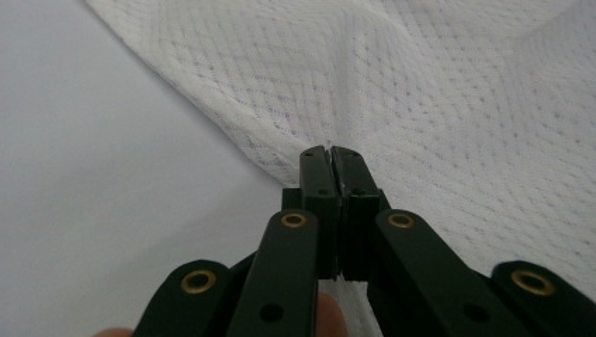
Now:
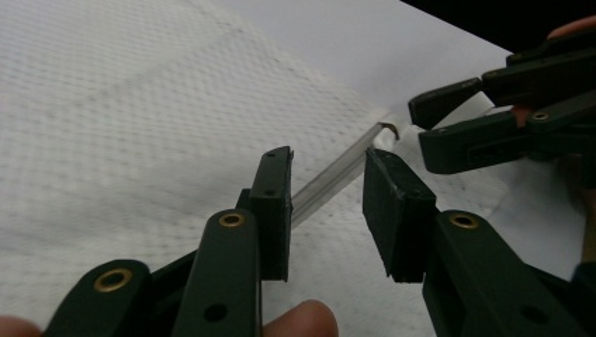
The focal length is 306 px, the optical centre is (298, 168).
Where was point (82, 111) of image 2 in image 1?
hidden
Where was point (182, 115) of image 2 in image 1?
hidden
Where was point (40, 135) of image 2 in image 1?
hidden
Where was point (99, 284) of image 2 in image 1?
on the gripper
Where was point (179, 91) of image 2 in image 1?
hidden
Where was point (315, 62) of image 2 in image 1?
out of view
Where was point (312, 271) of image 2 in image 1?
out of view
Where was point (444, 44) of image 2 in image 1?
out of view
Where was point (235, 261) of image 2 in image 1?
on the gripper
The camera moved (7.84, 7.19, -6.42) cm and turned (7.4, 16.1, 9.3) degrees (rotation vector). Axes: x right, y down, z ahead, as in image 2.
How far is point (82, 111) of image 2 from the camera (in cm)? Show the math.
Same point in image 1: hidden, so can't triangulate
Depth ≈ 15.5 cm
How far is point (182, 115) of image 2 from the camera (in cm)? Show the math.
Same point in image 1: hidden, so can't triangulate
Depth ≈ 16.6 cm
